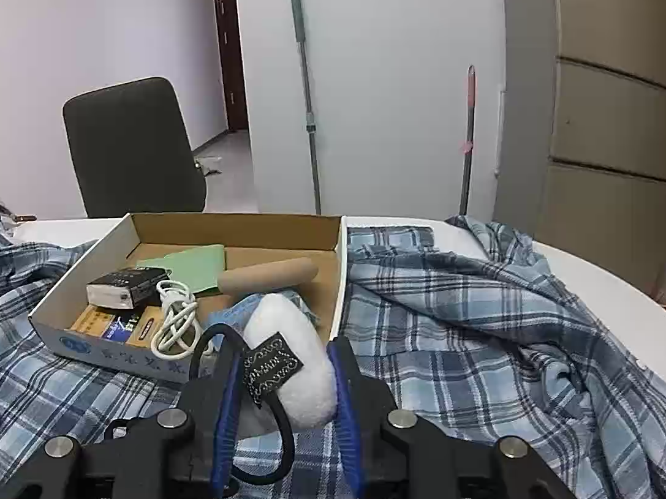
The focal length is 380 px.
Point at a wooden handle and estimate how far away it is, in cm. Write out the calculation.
Pixel: (270, 273)
Edges: (218, 287), (317, 267)
Size in the image = √((317 − 218)² + (287 − 267)²) = 101 px
True size ≈ 7.9 cm
Depth = focal length × true size / size in the image = 380 × 7.9 / 101 = 29.7 cm
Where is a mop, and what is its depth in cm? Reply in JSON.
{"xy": [307, 87], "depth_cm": 125.4}
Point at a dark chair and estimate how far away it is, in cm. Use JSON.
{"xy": [135, 148], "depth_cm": 103.6}
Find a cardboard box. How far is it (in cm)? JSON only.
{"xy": [184, 283], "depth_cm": 34.1}
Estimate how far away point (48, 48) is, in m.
1.639
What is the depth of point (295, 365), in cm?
10.2
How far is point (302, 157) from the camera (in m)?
1.410
